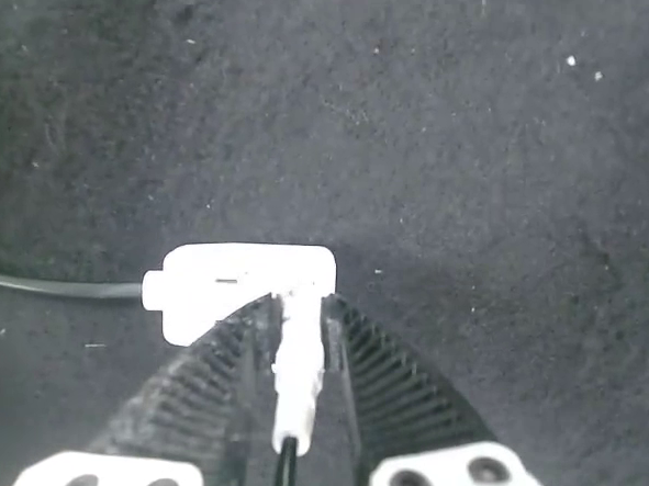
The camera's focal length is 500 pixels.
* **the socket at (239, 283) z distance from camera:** 0.142 m
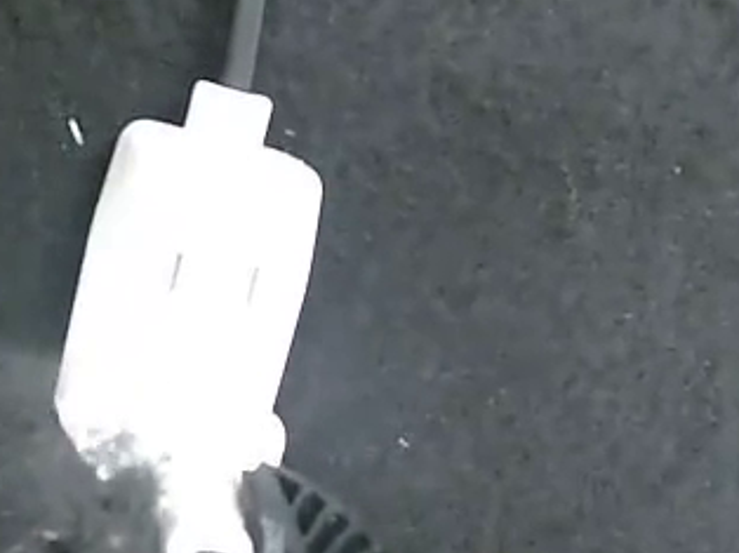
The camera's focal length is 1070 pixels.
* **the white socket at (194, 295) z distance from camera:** 0.142 m
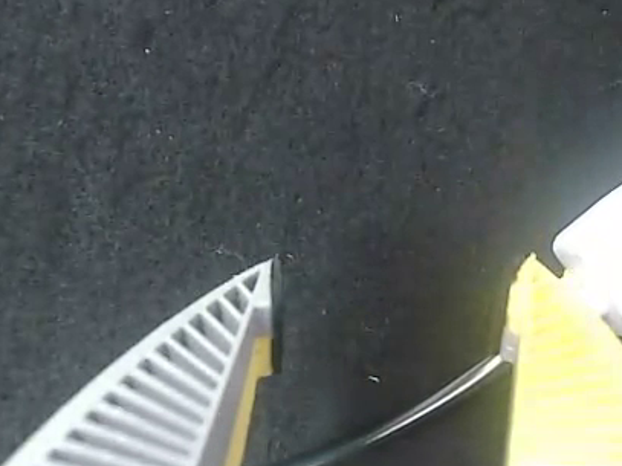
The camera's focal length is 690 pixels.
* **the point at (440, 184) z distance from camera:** 0.160 m
